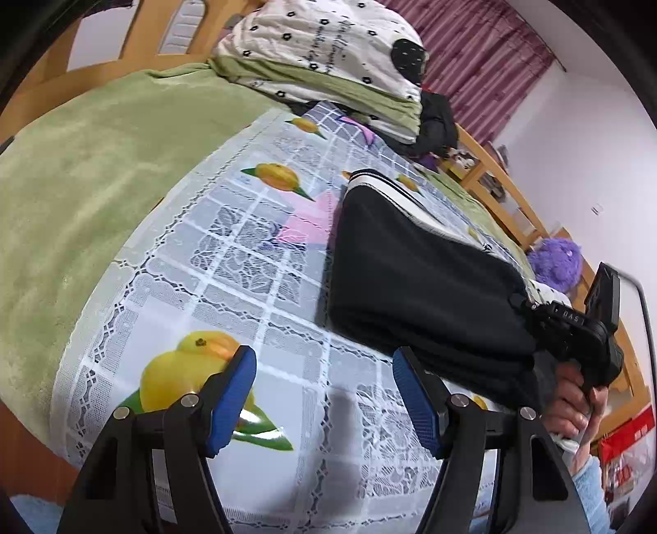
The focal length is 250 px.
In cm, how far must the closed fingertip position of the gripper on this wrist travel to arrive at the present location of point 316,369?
2.0

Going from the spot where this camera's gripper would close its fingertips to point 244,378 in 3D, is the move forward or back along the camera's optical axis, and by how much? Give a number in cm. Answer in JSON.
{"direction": "back", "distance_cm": 3.7}

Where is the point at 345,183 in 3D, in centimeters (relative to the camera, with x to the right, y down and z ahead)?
(3.1, -14.7, 34.5)

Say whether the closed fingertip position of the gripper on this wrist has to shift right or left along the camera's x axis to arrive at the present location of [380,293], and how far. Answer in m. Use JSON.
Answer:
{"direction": "right", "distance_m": 0.039}

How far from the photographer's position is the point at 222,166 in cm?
22.0

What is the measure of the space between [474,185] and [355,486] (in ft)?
4.529

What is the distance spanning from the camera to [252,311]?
0.473ft

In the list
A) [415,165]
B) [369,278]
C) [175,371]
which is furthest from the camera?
[415,165]

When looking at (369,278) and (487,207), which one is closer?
(369,278)

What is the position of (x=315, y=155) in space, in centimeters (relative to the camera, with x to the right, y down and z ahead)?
(-1.3, -20.2, 35.6)

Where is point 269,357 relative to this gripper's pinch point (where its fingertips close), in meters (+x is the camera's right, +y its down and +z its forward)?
(-0.029, 0.005, 0.002)

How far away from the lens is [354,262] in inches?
7.03

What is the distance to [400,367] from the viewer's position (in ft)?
0.353

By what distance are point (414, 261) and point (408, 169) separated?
0.521m

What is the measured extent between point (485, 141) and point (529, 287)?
1953 mm

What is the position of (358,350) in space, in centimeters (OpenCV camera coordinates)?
(2.3, 4.4, 16.8)

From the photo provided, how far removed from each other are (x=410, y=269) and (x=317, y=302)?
82mm

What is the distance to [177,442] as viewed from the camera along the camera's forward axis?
50 mm

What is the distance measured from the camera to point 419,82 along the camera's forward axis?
0.508 metres

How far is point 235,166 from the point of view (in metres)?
0.231

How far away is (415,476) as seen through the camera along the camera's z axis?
0.125 meters

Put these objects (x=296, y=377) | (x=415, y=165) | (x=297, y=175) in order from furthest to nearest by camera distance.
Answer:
(x=415, y=165), (x=297, y=175), (x=296, y=377)

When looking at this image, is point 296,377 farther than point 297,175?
No

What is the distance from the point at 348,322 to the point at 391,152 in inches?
24.07

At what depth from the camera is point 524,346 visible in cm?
20.5

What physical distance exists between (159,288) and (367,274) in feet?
0.442
